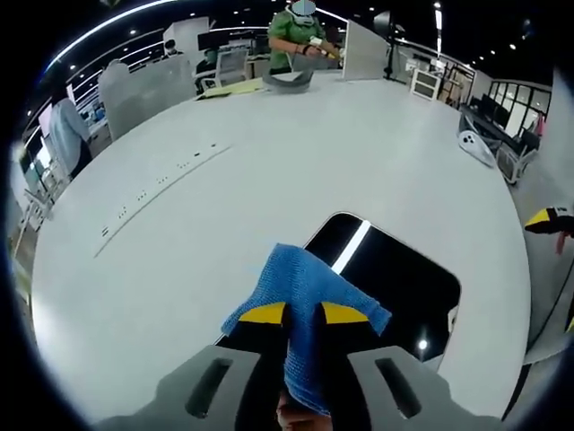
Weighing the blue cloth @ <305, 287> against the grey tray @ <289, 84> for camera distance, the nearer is the blue cloth.
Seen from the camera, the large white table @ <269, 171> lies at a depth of 23.6 centimeters.
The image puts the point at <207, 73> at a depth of 216.9 centimeters.
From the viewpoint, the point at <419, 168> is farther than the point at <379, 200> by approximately 5.0 centimeters.
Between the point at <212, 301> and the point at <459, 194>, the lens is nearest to the point at <212, 301>.
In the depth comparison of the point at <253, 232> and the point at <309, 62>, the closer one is the point at <253, 232>.
